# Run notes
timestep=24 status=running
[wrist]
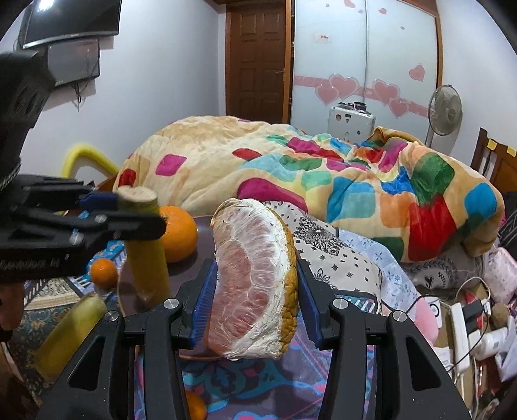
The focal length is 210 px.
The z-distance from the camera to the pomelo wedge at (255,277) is 10.1 centimetres.
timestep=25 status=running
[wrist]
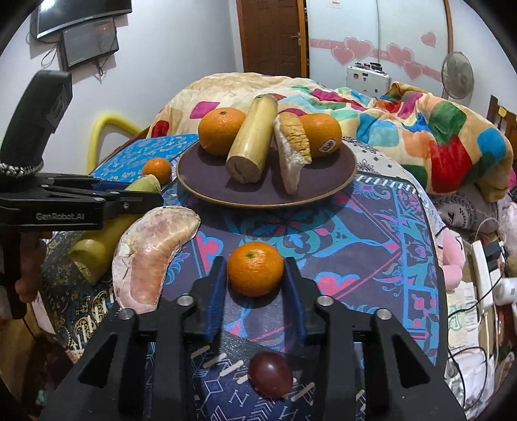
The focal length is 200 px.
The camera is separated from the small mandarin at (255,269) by 10.4 centimetres.
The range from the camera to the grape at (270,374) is 7.0 centimetres.
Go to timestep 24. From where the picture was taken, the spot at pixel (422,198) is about 42.9 centimetres away.
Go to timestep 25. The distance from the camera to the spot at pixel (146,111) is 125.2 centimetres.
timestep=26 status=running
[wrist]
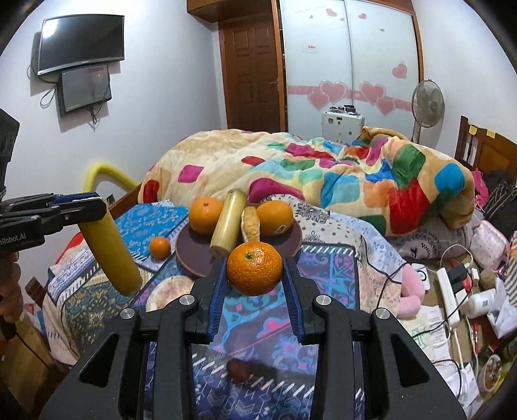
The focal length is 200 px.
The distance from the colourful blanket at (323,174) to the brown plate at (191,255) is 46.0 centimetres.
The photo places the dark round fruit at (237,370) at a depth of 14.1 centimetres.
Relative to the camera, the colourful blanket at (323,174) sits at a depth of 57.5 centimetres.
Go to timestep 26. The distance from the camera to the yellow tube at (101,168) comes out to 105.9 centimetres.
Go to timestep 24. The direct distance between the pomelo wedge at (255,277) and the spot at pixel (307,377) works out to 11.0 centimetres.
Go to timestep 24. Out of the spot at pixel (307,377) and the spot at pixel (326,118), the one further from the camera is the spot at pixel (326,118).
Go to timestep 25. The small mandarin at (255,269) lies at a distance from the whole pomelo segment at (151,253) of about 7.7 centimetres.
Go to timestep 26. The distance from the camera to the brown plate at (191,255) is 28.4 centimetres.
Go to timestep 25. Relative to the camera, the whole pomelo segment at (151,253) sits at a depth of 12.8 centimetres.
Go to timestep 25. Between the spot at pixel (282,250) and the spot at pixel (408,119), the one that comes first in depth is the spot at pixel (282,250).
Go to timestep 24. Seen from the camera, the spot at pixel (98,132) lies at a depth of 99.1 centimetres.
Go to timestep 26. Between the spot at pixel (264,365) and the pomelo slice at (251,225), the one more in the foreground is the spot at pixel (264,365).
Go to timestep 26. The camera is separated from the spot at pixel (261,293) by 10.7 centimetres.
